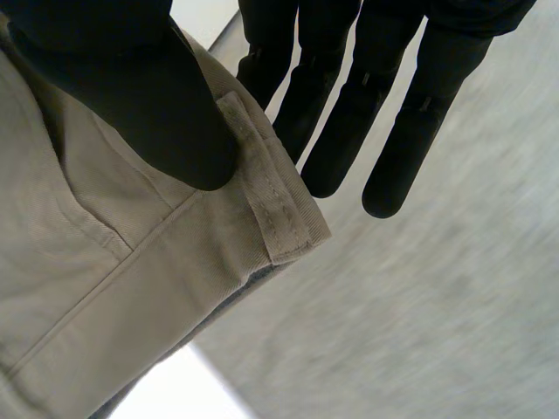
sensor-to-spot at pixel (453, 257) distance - 548 mm
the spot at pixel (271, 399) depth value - 597 mm
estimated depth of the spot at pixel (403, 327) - 548 mm
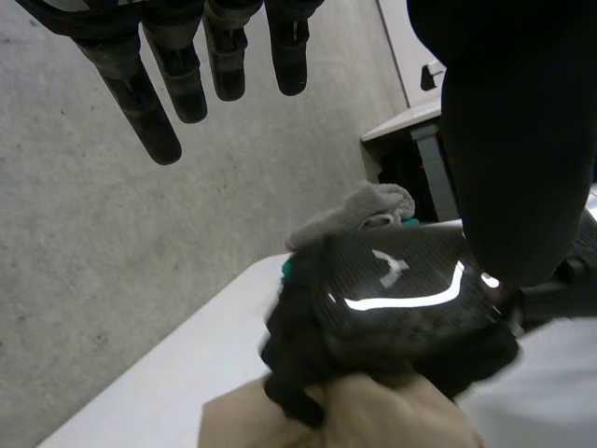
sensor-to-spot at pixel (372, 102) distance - 1993 mm
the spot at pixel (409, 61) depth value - 2263 mm
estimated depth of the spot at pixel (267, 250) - 1018 mm
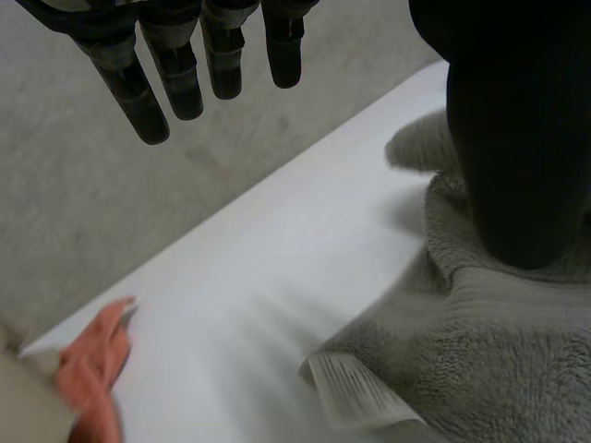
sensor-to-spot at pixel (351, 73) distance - 795 mm
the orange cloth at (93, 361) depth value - 356 mm
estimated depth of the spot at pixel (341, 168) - 565 mm
